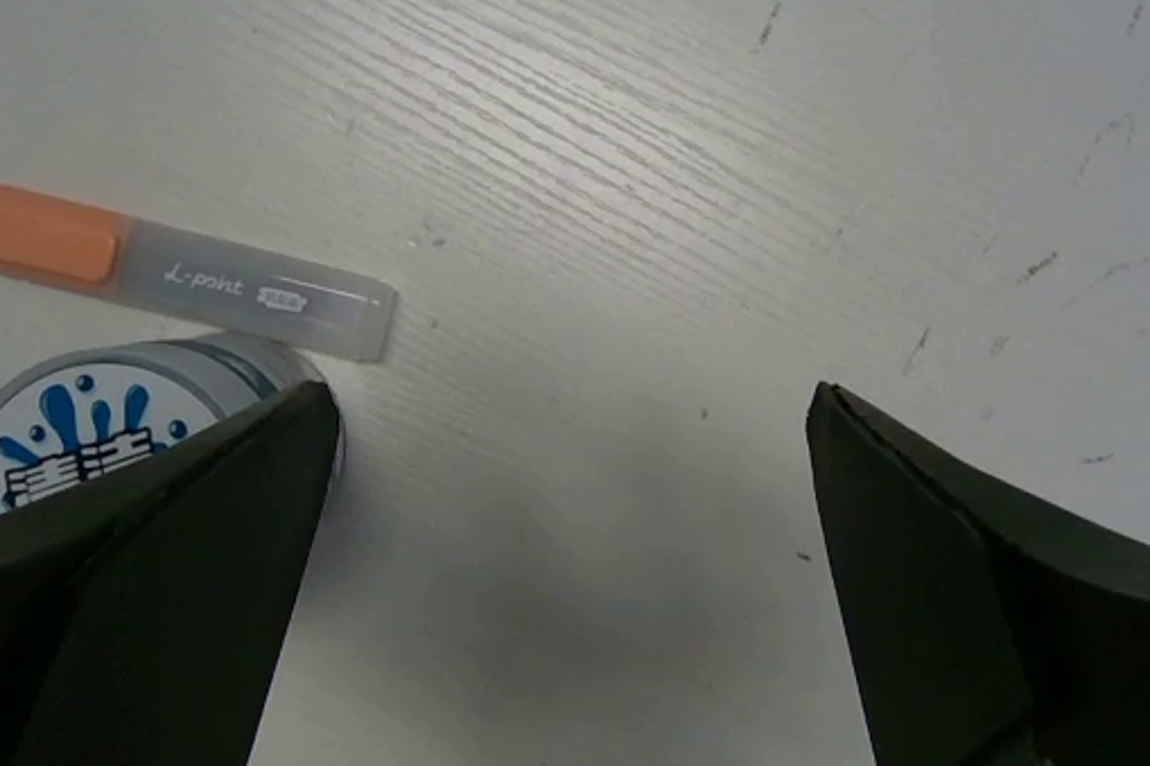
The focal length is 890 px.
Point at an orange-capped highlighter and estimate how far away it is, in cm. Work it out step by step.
Position in the image: (28, 236)
Edge pixels: (164, 312), (185, 230)
Apparent span = √((185 − 164)² + (312 − 230)²) = 85 px
Actual span ≈ 2.3 cm
Distance from the camera = focal length × actual span ÷ apparent span = 890 × 2.3 ÷ 85 = 24.1 cm
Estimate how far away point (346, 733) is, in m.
0.256
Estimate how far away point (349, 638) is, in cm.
25.6
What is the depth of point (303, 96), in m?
0.251
